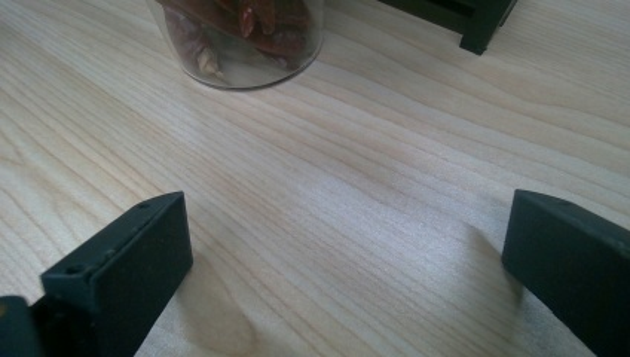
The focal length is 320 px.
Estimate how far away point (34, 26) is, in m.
0.144
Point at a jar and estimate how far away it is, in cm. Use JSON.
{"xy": [245, 42], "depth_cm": 10.9}
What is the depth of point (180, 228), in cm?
7.6
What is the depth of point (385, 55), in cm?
13.4
